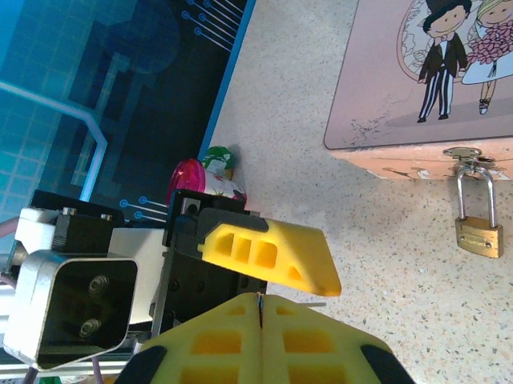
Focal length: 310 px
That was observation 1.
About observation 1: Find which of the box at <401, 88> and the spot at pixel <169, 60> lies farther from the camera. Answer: Seen from the camera, of the box at <401, 88> and the spot at pixel <169, 60> the further one is the spot at pixel <169, 60>.
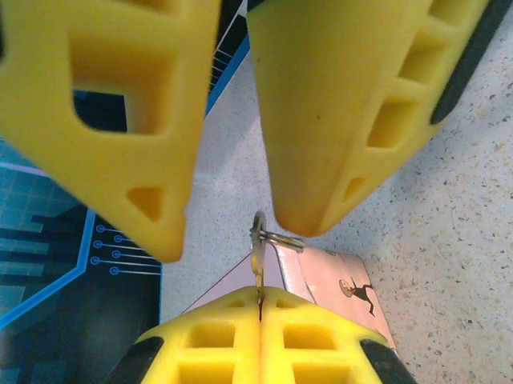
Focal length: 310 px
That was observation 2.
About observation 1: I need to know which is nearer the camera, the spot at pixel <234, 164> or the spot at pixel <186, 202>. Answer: Of the spot at pixel <234, 164> and the spot at pixel <186, 202>, the lower depth value goes to the spot at pixel <186, 202>.
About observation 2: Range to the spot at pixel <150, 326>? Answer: Measured from the camera, the spot at pixel <150, 326> is 62 cm away.
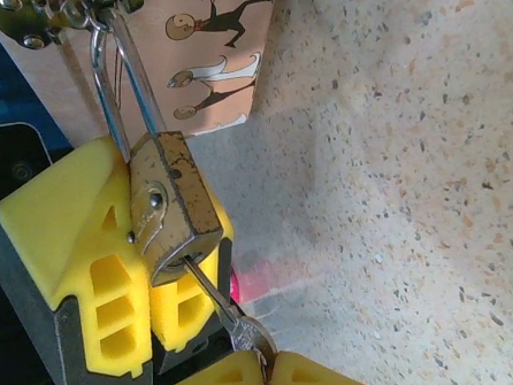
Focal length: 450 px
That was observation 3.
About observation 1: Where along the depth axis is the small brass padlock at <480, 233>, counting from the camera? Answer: The small brass padlock at <480, 233> is at a depth of 23 cm.
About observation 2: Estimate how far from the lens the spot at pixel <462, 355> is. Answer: The depth of the spot at pixel <462, 355> is 17 cm.
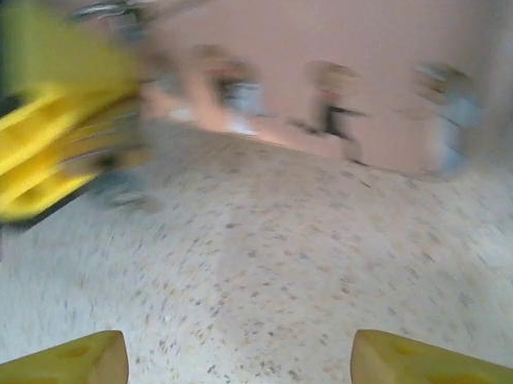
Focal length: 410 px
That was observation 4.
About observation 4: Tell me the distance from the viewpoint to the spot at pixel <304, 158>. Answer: From the lens, the spot at pixel <304, 158> is about 23 cm away.
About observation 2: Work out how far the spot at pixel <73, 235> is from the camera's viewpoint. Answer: The spot at pixel <73, 235> lies at roughly 64 cm from the camera.
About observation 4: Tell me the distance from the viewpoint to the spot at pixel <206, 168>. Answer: The spot at pixel <206, 168> has a depth from the camera of 26 cm.
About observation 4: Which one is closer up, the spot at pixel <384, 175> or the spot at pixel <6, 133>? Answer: Between the spot at pixel <384, 175> and the spot at pixel <6, 133>, the lens is nearest to the spot at pixel <6, 133>.
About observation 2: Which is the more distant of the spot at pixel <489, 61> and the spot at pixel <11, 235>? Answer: As for the spot at pixel <489, 61> and the spot at pixel <11, 235>, the farther away is the spot at pixel <11, 235>.
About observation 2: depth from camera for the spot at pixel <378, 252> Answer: The spot at pixel <378, 252> appears at a camera distance of 23 cm.
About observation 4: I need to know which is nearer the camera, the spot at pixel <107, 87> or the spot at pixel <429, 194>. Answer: From the camera's viewpoint, the closer of the spot at pixel <107, 87> and the spot at pixel <429, 194> is the spot at pixel <107, 87>.
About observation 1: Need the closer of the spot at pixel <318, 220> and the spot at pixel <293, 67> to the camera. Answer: In the depth comparison of the spot at pixel <318, 220> and the spot at pixel <293, 67>, the closer one is the spot at pixel <318, 220>.
